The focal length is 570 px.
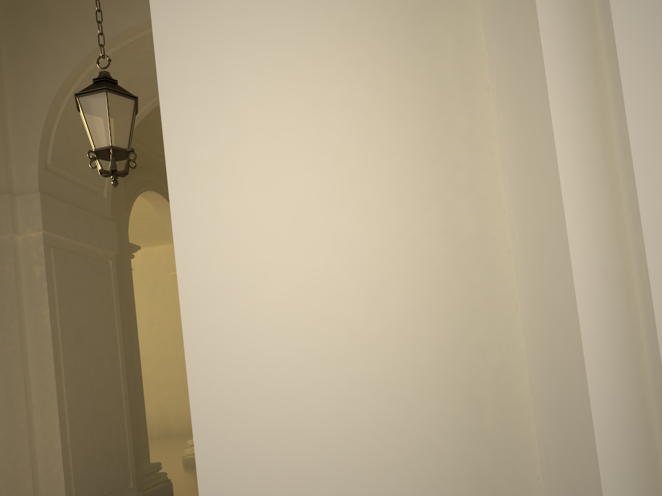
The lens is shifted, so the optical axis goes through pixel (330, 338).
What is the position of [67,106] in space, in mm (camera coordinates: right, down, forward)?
(-2965, -2607, 6372)

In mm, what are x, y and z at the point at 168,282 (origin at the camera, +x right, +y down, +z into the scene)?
(-5707, -1956, 19870)

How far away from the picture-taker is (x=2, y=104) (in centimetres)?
619

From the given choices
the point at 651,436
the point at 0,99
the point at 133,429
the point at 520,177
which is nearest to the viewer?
the point at 651,436

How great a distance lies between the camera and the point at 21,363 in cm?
602

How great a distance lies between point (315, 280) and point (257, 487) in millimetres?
355

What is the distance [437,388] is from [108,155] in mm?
4141

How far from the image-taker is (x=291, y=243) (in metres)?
0.94

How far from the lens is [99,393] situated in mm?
6800

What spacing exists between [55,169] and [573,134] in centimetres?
707

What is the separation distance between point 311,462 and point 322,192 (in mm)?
443

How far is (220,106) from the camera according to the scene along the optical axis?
3.17 feet

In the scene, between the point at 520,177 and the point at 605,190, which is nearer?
the point at 605,190

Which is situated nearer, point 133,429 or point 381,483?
point 381,483

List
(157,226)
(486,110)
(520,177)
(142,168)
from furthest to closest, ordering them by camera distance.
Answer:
(157,226), (142,168), (486,110), (520,177)

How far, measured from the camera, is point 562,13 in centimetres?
52

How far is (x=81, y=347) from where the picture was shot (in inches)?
258

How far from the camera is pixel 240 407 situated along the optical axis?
95 centimetres

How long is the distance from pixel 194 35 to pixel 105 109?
142 inches

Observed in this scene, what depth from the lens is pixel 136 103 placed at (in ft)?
14.1

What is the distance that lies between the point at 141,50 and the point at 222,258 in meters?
6.56

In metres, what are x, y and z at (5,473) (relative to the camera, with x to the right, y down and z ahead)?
(-3.46, 1.44, 6.01)

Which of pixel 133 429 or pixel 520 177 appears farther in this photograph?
pixel 133 429
